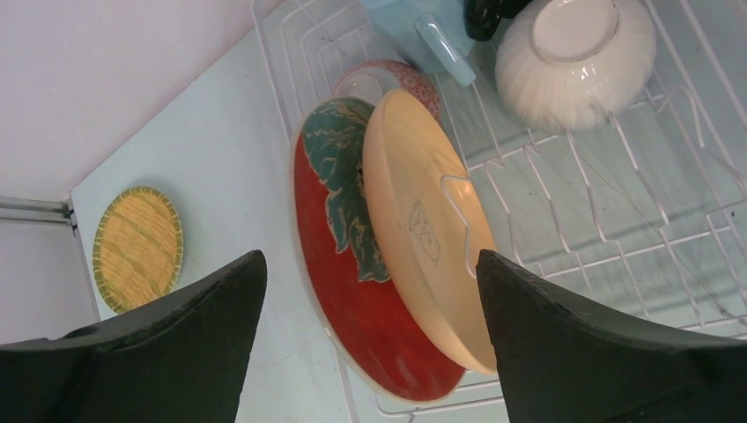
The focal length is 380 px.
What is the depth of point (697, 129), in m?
0.301
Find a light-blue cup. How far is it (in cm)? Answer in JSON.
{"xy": [418, 25], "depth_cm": 29.0}
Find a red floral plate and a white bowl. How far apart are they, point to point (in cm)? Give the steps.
Red floral plate: pixel (397, 360), depth ≈ 22.1 cm
White bowl: pixel (577, 48), depth ≈ 25.8 cm
Offset across the image ≈ 23.5 cm
Depth offset = 25.8 - 22.1 = 3.7 cm
Straight-line distance = √(offset across the image² + depth offset²) = √(23.5² + 3.7²) = 23.8 cm
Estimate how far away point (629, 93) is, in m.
0.270
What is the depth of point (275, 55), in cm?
47.9
